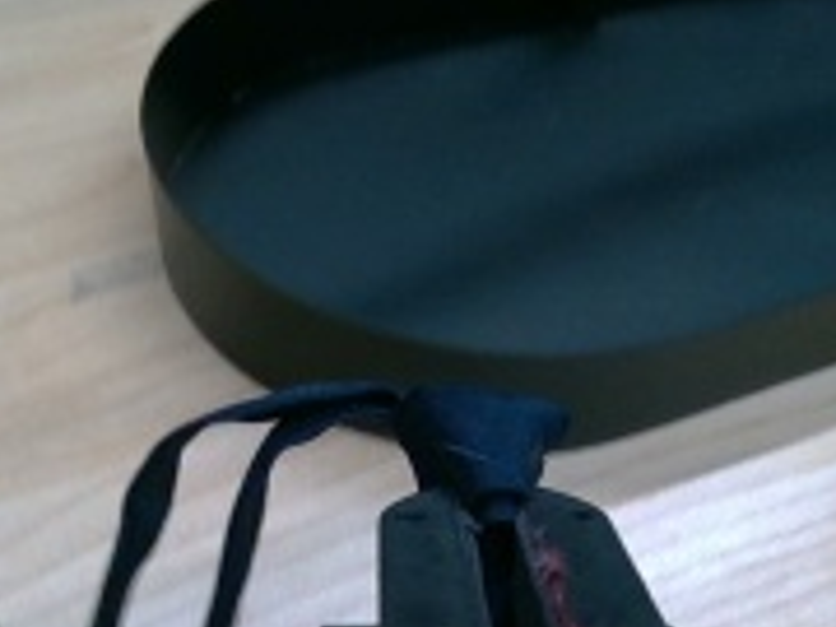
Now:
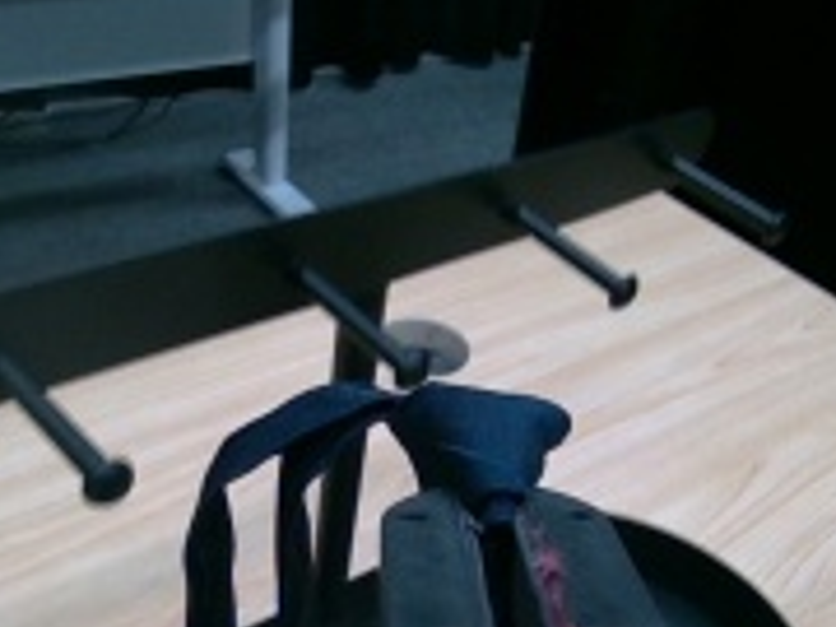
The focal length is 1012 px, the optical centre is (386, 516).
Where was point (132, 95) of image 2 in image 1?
out of view
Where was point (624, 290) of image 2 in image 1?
out of view
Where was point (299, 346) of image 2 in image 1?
out of view
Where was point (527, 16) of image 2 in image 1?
out of view
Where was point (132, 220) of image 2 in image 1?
out of view
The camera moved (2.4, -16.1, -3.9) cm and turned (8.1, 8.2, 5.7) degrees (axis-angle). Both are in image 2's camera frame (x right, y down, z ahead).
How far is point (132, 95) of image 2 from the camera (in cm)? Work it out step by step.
In image 1: out of view, so can't triangulate
Estimated depth ≈ 209.5 cm
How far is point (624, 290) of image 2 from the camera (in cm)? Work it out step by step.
In image 1: out of view, so can't triangulate
Estimated depth ≈ 23.0 cm
